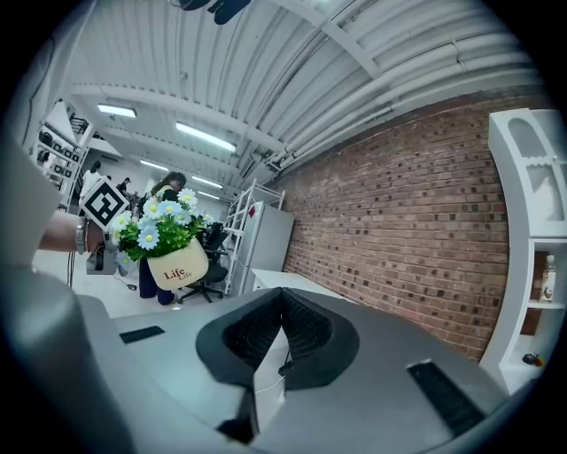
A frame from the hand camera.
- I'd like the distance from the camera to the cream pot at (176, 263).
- 0.7 feet
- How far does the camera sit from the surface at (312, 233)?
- 5.3 feet
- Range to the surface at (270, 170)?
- 9.4 feet
